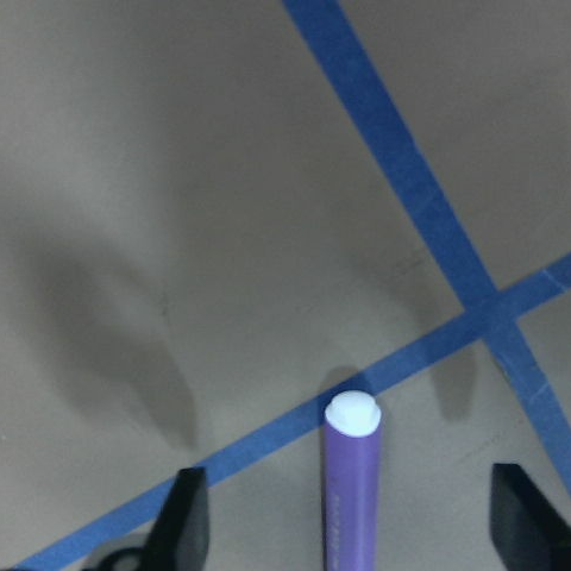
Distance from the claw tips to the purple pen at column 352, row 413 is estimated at 0.026 m.
